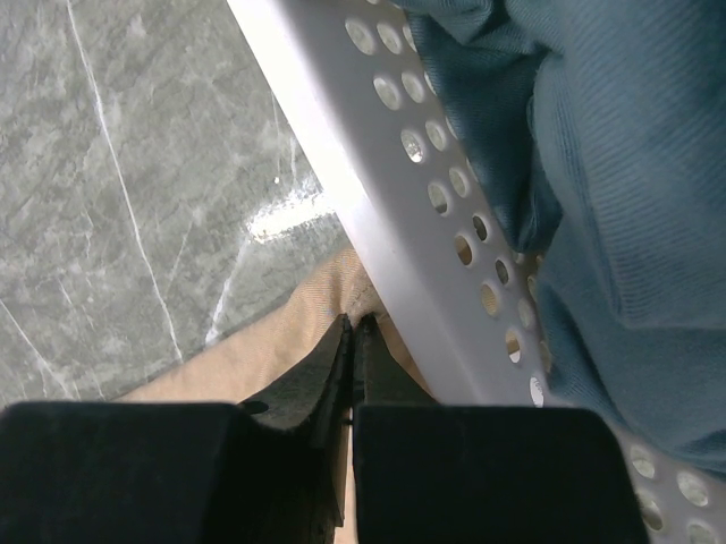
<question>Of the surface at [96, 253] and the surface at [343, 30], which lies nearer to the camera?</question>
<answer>Checking the surface at [96, 253] against the surface at [343, 30], the one with less depth is the surface at [343, 30].</answer>
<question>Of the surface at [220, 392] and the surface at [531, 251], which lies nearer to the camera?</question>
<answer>Checking the surface at [220, 392] against the surface at [531, 251], the one with less depth is the surface at [531, 251].</answer>
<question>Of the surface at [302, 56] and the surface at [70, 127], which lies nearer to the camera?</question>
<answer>Checking the surface at [302, 56] against the surface at [70, 127], the one with less depth is the surface at [302, 56].</answer>
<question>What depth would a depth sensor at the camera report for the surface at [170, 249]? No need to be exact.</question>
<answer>The surface at [170, 249] appears at a camera distance of 22 cm.</answer>
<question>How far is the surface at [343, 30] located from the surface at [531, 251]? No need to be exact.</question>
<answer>The distance of the surface at [343, 30] from the surface at [531, 251] is about 6 cm.</answer>
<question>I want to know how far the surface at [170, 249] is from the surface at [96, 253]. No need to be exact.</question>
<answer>The Euclidean distance from the surface at [170, 249] to the surface at [96, 253] measures 5 cm.</answer>
